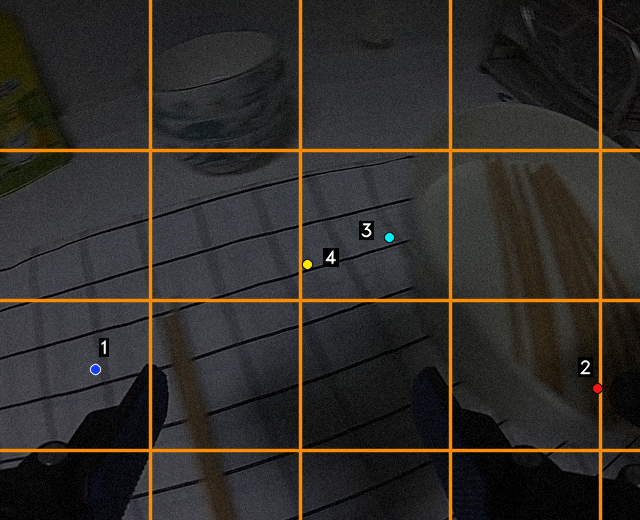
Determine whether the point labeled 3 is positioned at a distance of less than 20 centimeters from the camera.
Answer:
No
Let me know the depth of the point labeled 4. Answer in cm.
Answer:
The distance between the lens and the point labeled 4 is 30.9 centimeters.
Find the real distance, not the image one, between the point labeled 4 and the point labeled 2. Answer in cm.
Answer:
The real-world distance between the point labeled 4 and the point labeled 2 is approximately 23.4 centimeters.
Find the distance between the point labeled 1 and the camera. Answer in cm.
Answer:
The point labeled 1 has a depth from the camera of 24.6 centimeters.
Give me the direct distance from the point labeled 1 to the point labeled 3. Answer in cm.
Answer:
Measured in 3D, the distance from the point labeled 1 to the point labeled 3 is 24.0 centimeters.
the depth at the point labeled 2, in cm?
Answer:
The depth at the point labeled 2 is 23.7 centimeters.
